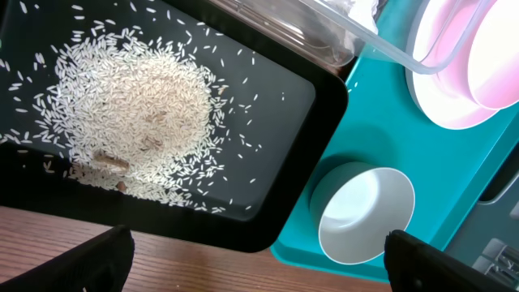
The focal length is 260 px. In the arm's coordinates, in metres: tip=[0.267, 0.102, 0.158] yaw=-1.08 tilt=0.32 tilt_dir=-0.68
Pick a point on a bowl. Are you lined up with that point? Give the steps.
Bowl: at (362, 195)
Spot straight below the gripper: (207, 126)
Offset right in the image ≈ 0.185 m
Offset up in the image ≈ -0.100 m
Image right, in the arm's axes = (cos(yaw), sin(yaw)) = (cos(-1.08), sin(-1.08)) = (0.471, -0.882)
Image up, in the arm's axes = (-sin(yaw), cos(yaw)) = (0.882, 0.471)
Move = offset right * image right + offset up * image up = 0.185 * (0.471, -0.882) + (-0.100) * (0.882, 0.471) = (-0.001, -0.210) m
Target = tip + move = (0.267, 0.102) + (-0.001, -0.210) = (0.266, -0.108) m
Distance to move = sqrt((-0.001)^2 + (-0.210)^2) = 0.210 m
Lined up (within 0.02 m)? 0.210 >= 0.02, so no
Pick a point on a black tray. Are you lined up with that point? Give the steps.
Black tray: at (296, 120)
Spot straight below the gripper: (207, 126)
Offset right in the image ≈ 0.090 m
Offset up in the image ≈ 0.001 m
Image right, in the arm's axes = (cos(yaw), sin(yaw)) = (cos(-1.08), sin(-1.08)) = (0.471, -0.882)
Image up, in the arm's axes = (-sin(yaw), cos(yaw)) = (0.882, 0.471)
Move = offset right * image right + offset up * image up = 0.090 * (0.471, -0.882) + 0.001 * (0.882, 0.471) = (0.043, -0.079) m
Target = tip + move = (0.267, 0.102) + (0.043, -0.079) = (0.310, 0.023) m
Distance to move = sqrt(0.043^2 + (-0.079)^2) = 0.090 m
Lined up (within 0.02 m)? 0.090 >= 0.02, so no
